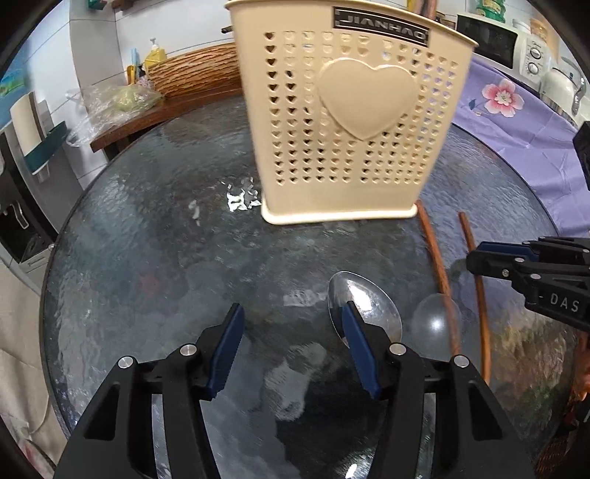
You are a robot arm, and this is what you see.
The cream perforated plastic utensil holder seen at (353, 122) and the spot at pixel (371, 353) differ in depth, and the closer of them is the spot at pixel (371, 353).
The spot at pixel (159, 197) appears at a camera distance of 210 millimeters.
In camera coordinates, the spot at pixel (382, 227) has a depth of 174 millimeters.
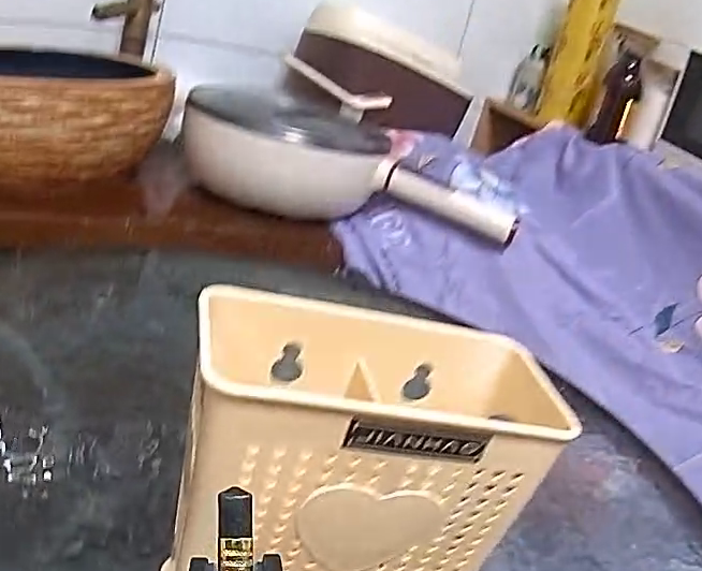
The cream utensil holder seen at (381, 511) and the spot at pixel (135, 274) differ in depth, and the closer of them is the cream utensil holder seen at (381, 511).
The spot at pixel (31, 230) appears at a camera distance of 662 millimeters.
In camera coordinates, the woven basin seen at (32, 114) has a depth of 645 millimeters.
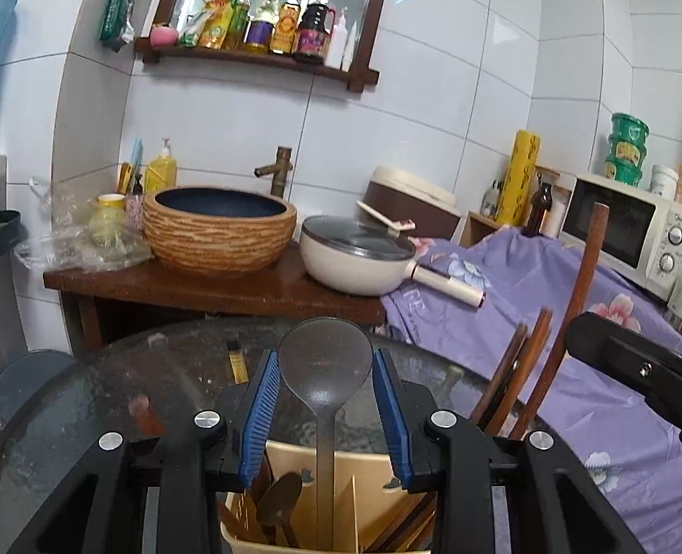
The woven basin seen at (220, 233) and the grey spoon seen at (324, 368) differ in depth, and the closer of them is the grey spoon.
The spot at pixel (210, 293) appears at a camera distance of 630 millimeters.
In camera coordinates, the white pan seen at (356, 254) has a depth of 697 millimeters.
